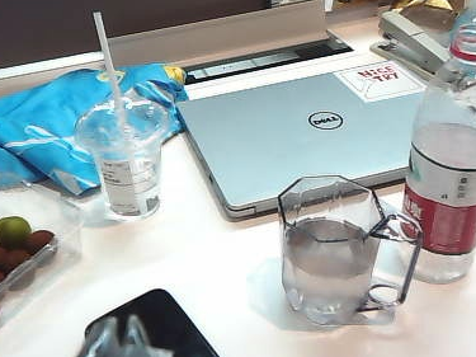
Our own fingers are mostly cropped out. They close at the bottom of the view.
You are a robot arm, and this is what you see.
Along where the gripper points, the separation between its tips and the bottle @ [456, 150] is 12 inches.
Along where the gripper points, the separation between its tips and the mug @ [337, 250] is 10 inches.
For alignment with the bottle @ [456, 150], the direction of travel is right.
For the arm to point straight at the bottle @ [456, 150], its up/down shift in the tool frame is 6 inches down.
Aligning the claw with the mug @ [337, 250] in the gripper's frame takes 5 inches right and 8 inches down.
